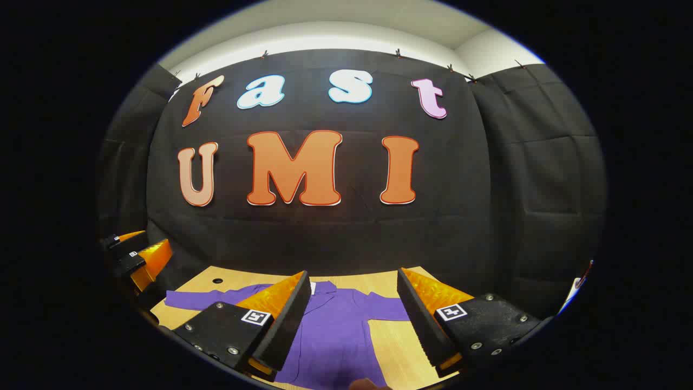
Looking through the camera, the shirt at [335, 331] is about 35 cm away.
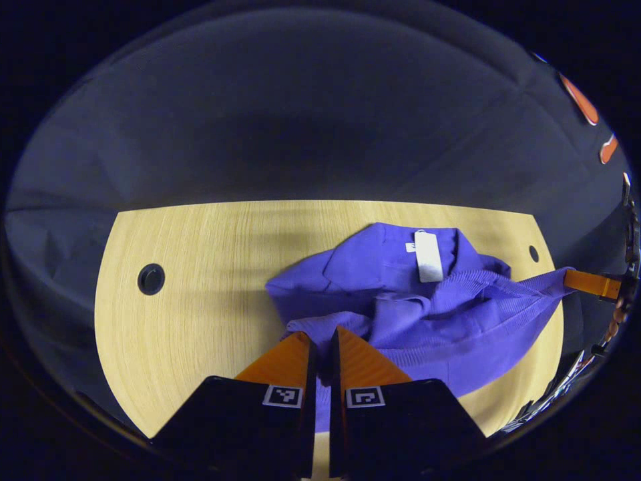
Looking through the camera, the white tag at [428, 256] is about 31 cm away.
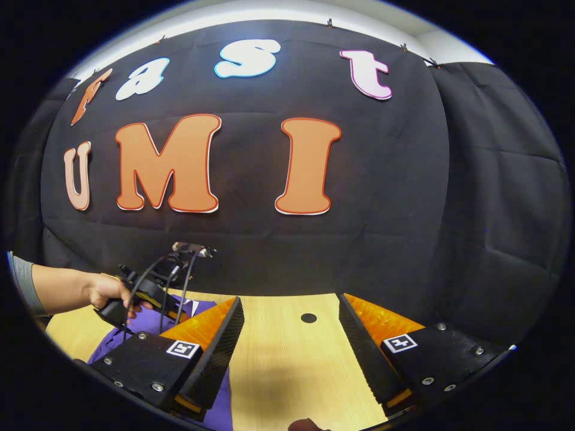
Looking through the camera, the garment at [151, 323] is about 40 cm away.
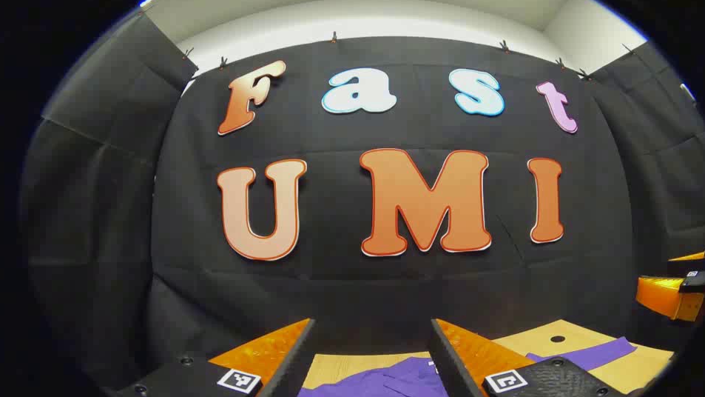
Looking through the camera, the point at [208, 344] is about 63 cm away.
